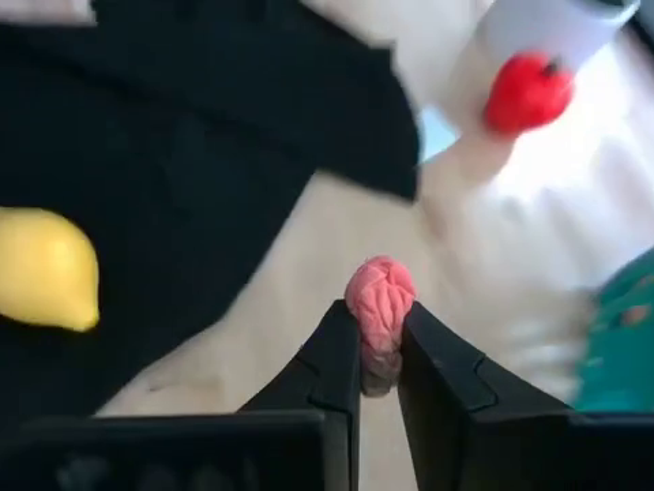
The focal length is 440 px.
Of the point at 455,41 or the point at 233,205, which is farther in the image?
the point at 455,41

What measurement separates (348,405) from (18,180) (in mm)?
208

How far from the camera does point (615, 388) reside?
217 mm

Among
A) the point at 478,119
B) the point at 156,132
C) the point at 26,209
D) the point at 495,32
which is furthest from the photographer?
the point at 495,32

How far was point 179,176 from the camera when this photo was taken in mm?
229

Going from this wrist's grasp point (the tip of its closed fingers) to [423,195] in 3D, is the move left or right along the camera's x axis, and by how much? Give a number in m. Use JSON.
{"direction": "right", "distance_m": 0.049}

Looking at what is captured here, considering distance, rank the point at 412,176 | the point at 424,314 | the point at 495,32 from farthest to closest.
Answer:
the point at 495,32 > the point at 412,176 > the point at 424,314

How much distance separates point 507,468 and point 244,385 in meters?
0.177

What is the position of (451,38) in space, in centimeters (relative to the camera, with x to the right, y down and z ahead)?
(10.7, -17.6, 37.5)

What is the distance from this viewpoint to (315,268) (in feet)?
0.811

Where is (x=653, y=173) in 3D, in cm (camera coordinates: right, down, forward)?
(28.1, -6.1, 36.9)

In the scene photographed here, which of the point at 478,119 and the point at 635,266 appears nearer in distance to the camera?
the point at 635,266

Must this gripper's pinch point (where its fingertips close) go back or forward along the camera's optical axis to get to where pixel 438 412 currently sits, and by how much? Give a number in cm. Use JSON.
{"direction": "back", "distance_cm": 3.8}

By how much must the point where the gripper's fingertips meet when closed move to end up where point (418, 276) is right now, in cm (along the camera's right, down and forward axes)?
(4.0, 0.0, 15.3)

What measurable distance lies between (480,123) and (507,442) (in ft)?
1.066

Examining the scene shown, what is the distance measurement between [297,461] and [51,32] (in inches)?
10.40

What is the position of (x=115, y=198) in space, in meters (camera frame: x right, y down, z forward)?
(-0.101, -0.022, 0.215)

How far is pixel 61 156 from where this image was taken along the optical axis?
8.39 inches

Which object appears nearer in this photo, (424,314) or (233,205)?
(424,314)

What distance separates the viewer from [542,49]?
0.348m

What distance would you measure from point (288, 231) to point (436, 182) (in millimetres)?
112

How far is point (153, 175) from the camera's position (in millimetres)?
224

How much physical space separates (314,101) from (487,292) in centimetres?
15.8

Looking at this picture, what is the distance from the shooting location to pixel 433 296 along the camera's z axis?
25.9cm

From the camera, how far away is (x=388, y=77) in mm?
294

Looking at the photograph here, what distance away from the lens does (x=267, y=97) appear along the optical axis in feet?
0.853

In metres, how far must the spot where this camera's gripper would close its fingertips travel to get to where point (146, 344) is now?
0.134
